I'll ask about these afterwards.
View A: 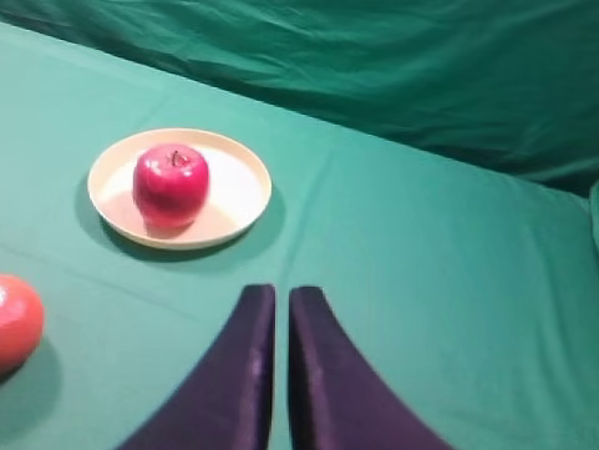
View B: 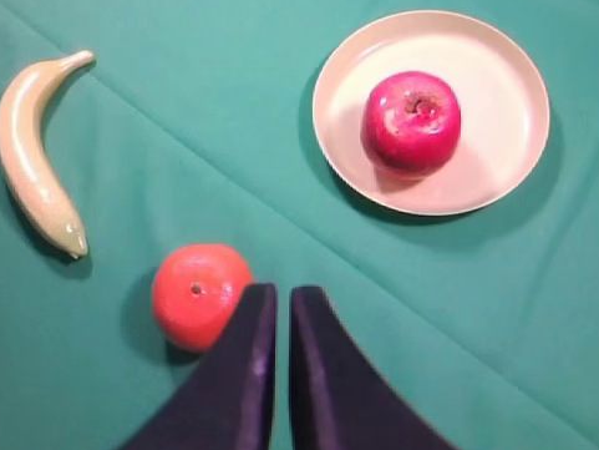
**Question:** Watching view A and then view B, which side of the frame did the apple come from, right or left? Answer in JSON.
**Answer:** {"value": "left"}

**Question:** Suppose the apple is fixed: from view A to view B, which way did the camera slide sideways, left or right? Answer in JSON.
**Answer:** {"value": "left"}

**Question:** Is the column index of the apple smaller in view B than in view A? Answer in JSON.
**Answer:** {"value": "no"}

